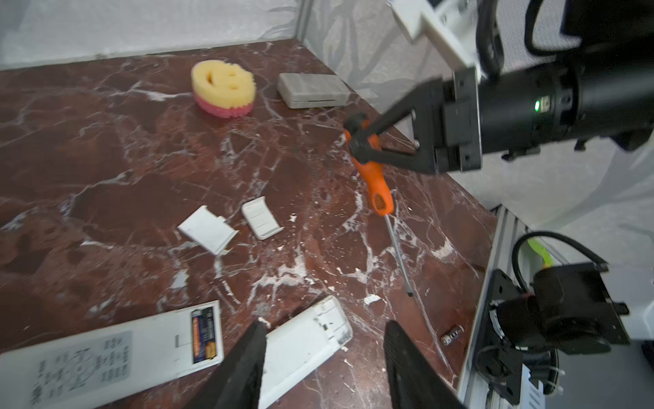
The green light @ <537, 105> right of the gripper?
Yep

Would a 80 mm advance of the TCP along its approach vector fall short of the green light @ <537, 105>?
Yep

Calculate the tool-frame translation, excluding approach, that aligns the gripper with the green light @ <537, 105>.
Right: 145 mm, then up: 74 mm

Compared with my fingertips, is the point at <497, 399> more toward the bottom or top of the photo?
Bottom

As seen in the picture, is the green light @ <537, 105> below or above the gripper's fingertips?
Above

